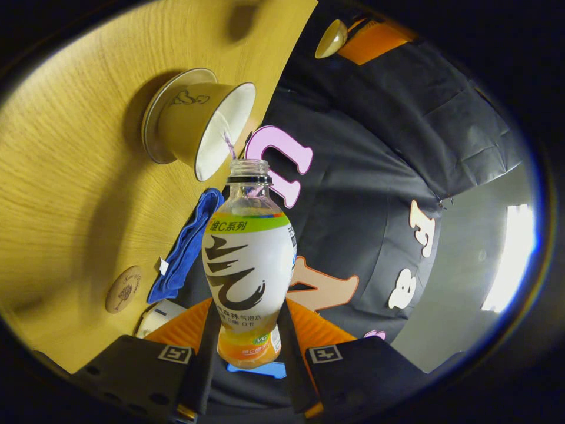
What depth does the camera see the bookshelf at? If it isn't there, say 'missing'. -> missing
How far away from the viewer does the tilted bottle sit? If it isn't there, say 'missing'. -> 84 mm
How far away does point (318,147) sit from the point where this was shot? -> 687 mm
